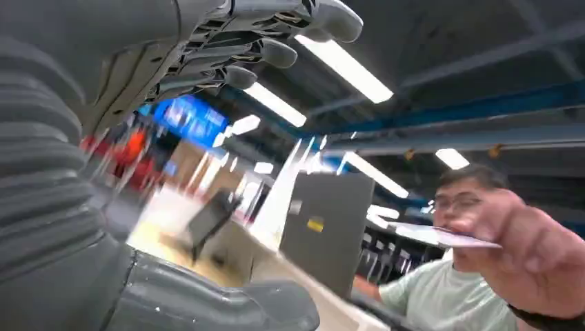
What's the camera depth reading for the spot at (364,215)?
The distance between the lens and the spot at (364,215) is 25.2 in.
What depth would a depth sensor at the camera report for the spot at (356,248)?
The picture puts the spot at (356,248) at a depth of 24.8 in.
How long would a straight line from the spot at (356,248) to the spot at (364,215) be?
The estimated distance from the spot at (364,215) to the spot at (356,248) is 2.8 in.
